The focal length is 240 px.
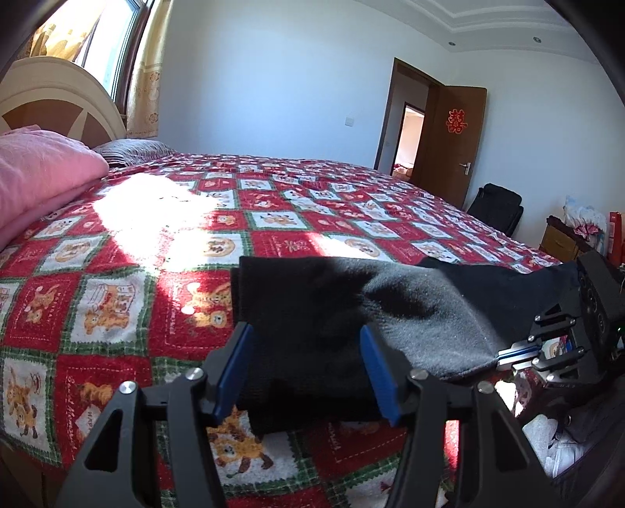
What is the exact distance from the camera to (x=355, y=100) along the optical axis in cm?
212.0

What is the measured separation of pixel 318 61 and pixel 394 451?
2.79 m

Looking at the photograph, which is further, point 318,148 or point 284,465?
point 318,148

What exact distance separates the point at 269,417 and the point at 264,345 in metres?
0.05

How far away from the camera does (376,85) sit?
2.06 m

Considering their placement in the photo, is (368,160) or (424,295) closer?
(424,295)

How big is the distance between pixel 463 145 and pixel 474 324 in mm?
2940

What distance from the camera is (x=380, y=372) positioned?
0.270 feet

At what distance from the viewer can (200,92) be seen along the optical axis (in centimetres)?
164.2

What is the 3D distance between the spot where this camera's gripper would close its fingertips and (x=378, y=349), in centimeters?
4.9

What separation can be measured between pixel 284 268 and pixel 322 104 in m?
2.54

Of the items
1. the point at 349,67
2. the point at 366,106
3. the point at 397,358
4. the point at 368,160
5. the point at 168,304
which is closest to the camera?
the point at 397,358

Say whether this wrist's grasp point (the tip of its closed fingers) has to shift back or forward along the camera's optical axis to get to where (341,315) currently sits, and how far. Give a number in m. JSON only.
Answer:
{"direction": "forward", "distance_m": 0.041}

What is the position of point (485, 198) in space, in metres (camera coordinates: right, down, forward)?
(1.949, -0.734, 1.971)

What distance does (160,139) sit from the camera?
1751mm

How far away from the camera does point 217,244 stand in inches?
10.29

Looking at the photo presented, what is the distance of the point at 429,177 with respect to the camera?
2.71 meters

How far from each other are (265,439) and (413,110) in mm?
5492

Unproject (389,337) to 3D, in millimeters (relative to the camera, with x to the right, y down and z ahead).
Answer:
(66, 55, 174)

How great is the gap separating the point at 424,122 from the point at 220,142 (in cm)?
268.7

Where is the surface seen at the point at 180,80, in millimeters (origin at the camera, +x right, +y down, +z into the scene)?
(-1167, -1739, 1496)

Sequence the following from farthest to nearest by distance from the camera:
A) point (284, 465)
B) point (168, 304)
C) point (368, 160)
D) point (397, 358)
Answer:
point (368, 160) → point (168, 304) → point (284, 465) → point (397, 358)

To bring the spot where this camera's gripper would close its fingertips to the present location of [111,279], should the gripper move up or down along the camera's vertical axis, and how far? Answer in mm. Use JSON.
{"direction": "up", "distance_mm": 22}

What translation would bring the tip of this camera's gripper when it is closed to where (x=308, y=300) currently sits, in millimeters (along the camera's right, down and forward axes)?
(2, -10, 42)

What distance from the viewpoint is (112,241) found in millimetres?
223

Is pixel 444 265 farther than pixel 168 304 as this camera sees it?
Yes

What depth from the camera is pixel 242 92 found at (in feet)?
5.85
